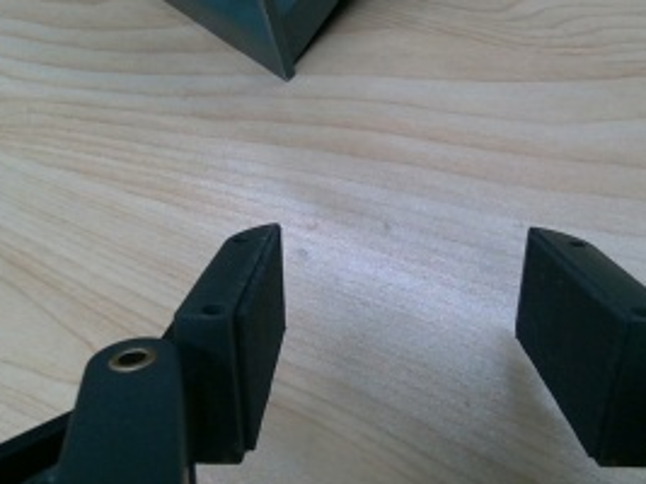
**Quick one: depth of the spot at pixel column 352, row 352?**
The depth is 12.1 cm.

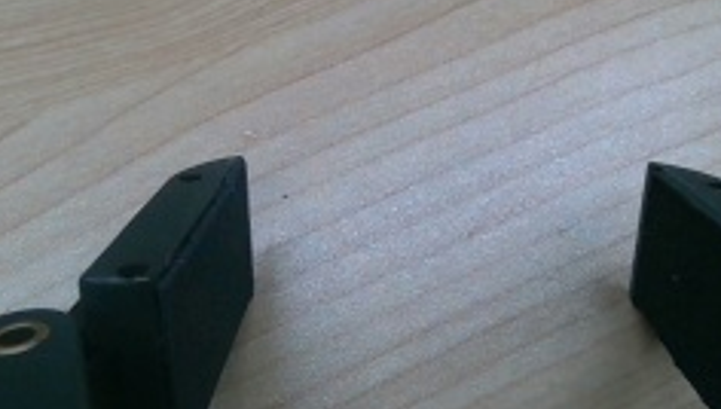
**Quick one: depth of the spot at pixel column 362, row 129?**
The depth is 12.5 cm.

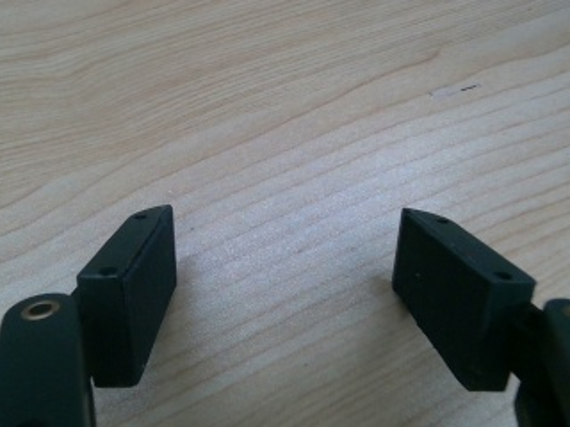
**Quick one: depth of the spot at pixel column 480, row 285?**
The depth is 6.9 cm.

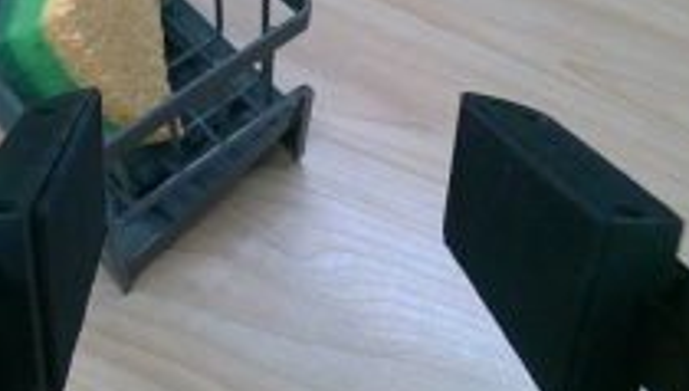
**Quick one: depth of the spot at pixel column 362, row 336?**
The depth is 27.6 cm.

